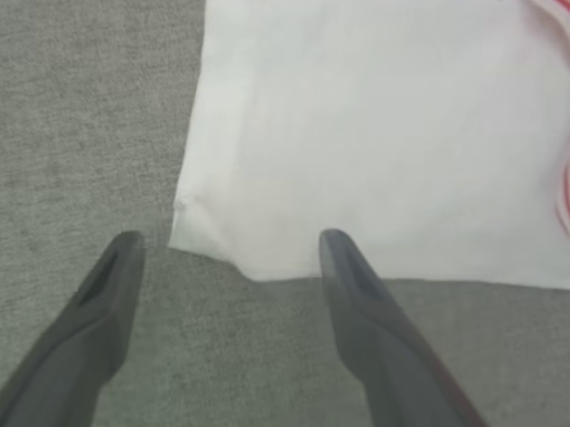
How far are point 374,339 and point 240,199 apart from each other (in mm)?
72

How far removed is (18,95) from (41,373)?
10.4 cm

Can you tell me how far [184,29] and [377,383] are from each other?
121 millimetres

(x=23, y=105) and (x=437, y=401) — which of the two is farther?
(x=23, y=105)

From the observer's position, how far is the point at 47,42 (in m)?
0.14

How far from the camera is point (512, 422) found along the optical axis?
146mm

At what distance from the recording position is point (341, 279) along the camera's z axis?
8.9cm

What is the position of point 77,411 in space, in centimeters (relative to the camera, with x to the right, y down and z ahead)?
(-3.3, 3.2, 6.8)

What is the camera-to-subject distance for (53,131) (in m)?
0.13

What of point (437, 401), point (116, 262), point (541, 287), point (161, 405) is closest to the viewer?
point (437, 401)

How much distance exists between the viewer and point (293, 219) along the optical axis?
0.440ft

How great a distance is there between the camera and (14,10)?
5.44 inches

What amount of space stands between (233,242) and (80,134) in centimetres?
5.9

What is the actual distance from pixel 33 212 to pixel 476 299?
14.0 centimetres

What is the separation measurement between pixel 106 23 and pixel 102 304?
10.3 centimetres

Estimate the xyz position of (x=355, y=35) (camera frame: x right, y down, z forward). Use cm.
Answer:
(2.3, -5.8, 14.5)

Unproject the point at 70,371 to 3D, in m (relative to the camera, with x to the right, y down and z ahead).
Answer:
(-0.034, 0.025, 0.068)

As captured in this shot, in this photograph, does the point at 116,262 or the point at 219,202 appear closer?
the point at 116,262

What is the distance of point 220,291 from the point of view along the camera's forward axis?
0.439ft

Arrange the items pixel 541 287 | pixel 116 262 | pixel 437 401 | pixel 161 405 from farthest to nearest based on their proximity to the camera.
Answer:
pixel 541 287 > pixel 161 405 > pixel 116 262 > pixel 437 401

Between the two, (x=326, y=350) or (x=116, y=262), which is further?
(x=326, y=350)

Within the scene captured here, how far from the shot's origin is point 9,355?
12.3cm

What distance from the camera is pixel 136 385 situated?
0.13 metres
